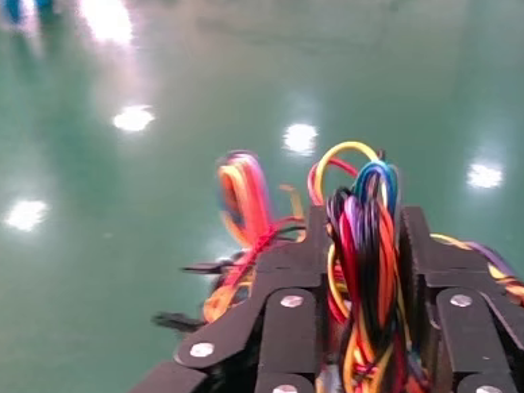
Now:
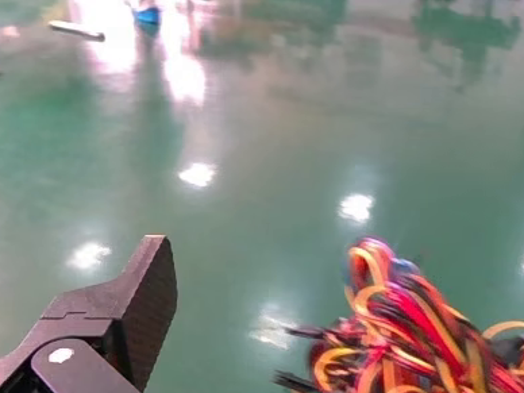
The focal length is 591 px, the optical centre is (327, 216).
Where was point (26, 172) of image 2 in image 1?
out of view
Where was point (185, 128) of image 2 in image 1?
[110, 70]
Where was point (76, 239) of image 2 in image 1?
[1, 197]
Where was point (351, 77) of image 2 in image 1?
[279, 3]
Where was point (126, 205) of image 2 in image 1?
[52, 157]
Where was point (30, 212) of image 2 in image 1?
out of view
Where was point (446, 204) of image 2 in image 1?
[385, 127]
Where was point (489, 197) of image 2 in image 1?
[427, 117]
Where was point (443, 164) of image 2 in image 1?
[380, 86]
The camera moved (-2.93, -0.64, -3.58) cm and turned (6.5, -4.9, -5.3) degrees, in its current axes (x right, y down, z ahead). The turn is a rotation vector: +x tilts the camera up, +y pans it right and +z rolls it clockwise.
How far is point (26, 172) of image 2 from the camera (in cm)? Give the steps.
In image 1: out of view, so can't triangulate
Estimated depth ≈ 245.7 cm
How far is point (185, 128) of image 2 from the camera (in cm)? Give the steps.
In image 1: (110, 70)
Lens distortion: small
With the camera's turn undone = (110, 70) rotated by (-6.5, 4.9, 5.3) degrees = (180, 126)
Parallax in x = 180 - 185 = -5 px, too small to triangulate
Estimated depth ≈ 286.7 cm
